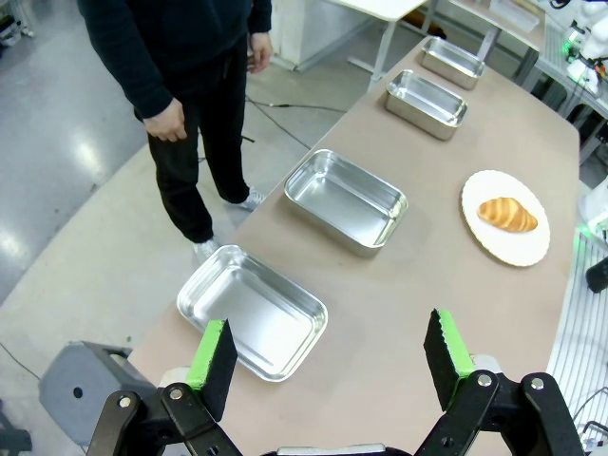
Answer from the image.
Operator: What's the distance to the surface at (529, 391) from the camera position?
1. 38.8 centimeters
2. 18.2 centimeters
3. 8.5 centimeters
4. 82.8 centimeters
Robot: 3. 8.5 centimeters
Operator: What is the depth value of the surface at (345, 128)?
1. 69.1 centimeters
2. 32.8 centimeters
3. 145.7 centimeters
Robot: 1. 69.1 centimeters
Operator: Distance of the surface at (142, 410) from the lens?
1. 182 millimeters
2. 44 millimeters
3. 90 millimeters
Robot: 3. 90 millimeters
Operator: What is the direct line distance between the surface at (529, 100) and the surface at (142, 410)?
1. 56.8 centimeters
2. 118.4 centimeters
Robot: 2. 118.4 centimeters
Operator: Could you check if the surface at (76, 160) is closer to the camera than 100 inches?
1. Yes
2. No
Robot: 1. Yes
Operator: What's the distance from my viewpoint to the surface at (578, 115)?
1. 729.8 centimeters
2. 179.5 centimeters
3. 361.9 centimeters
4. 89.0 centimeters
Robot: 2. 179.5 centimeters
